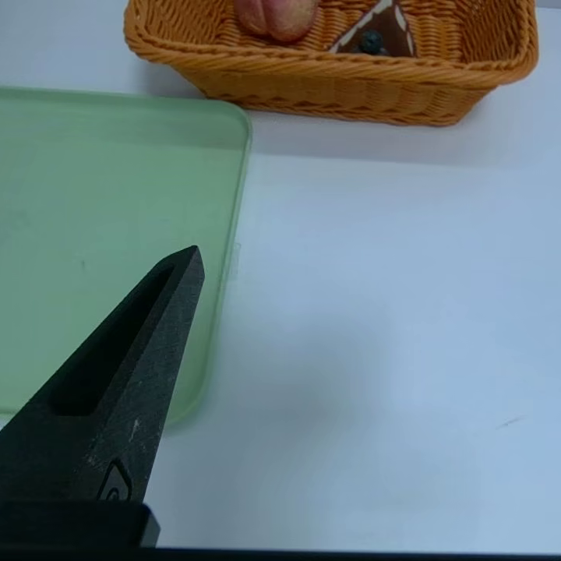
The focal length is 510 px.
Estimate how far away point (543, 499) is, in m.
0.31
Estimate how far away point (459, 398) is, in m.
0.34
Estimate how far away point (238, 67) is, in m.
0.34
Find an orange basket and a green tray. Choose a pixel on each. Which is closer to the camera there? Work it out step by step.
Orange basket: at (475, 33), depth: about 43.3 cm
Green tray: at (29, 192), depth: about 38.8 cm
Depths: 38.8 < 43.3
Closer: green tray
